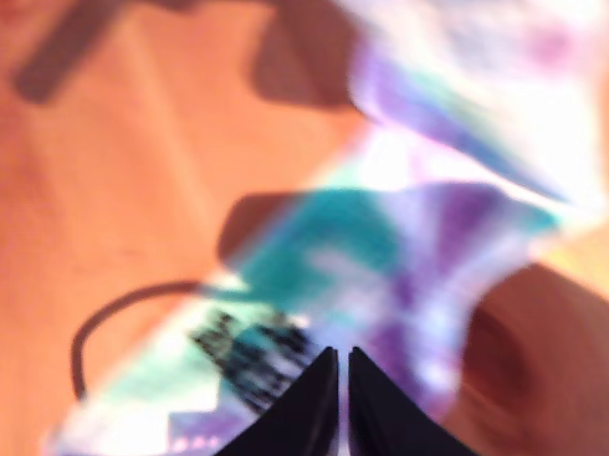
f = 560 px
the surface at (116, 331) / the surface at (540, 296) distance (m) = 0.13
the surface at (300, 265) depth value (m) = 0.17
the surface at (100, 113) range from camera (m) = 0.20
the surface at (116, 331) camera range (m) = 0.18
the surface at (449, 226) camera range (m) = 0.17
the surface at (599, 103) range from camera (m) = 0.17
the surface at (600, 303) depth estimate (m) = 0.16
